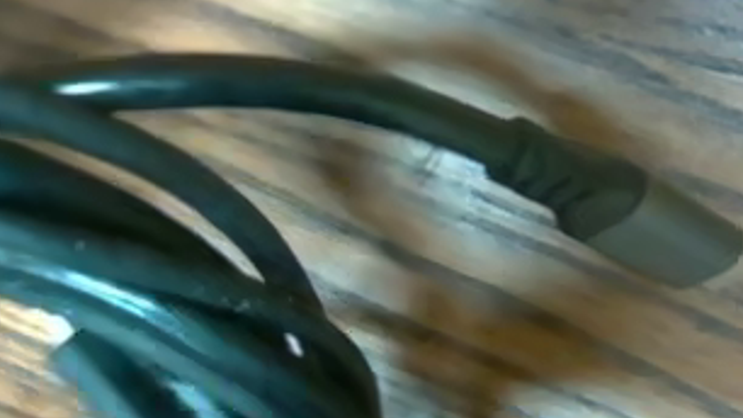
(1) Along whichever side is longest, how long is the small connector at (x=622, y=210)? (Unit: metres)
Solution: 0.033 m
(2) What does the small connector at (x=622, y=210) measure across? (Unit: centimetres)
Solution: 1.2 cm
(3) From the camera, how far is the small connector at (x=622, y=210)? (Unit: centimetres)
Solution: 10.3 cm
